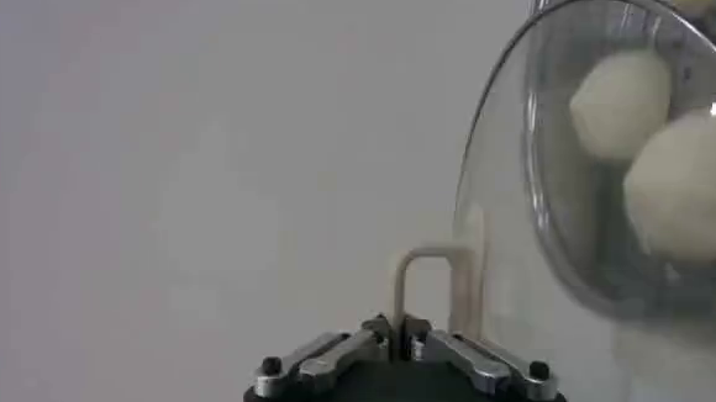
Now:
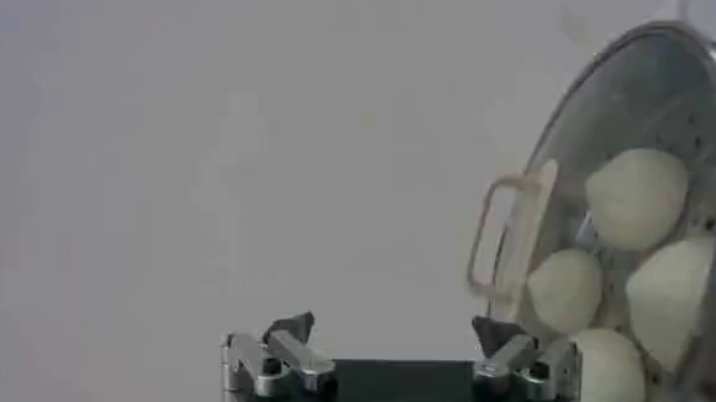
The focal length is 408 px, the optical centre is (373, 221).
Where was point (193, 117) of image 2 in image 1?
[128, 69]
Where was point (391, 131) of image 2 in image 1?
[359, 21]
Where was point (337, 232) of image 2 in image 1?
[329, 156]
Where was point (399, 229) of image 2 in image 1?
[397, 134]
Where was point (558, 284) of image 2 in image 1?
[617, 110]
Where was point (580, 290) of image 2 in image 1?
[648, 108]
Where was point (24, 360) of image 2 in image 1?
[38, 383]
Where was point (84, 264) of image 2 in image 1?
[64, 267]
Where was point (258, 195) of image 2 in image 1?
[229, 139]
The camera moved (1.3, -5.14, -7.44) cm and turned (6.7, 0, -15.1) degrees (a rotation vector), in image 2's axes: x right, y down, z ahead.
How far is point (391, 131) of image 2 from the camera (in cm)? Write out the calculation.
Same point in image 1: (359, 21)
Lens distortion: small
Corrected for the turn = (359, 21) rotated by (-6.7, 0, 15.1) degrees = (404, 80)
Shift in y = 80 − 131 = -51 px
Pixels from centre = 80 − 221 = -141 px
Depth = (focal length × move down − pixels from centre × move ahead) / shift = (408 × (-5.14) − (-141) × (-7.44)) / (-51) = (-2097.12 − 1049.04) / (-51) = -3146.16 / (-51) = 61.7 cm
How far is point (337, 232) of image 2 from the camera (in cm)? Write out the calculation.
Same point in image 1: (329, 156)
Lens distortion: small
Corrected for the turn = (329, 156) rotated by (-6.7, 0, 15.1) degrees = (342, 195)
Shift in y = 195 − 232 = -37 px
Pixels from centre = 195 − 221 = -26 px
Depth = (focal length × move down − pixels from centre × move ahead) / shift = (408 × (-5.14) − (-26) × (-7.44)) / (-37) = (-2097.12 − 193.44) / (-37) = -2290.56 / (-37) = 61.9 cm
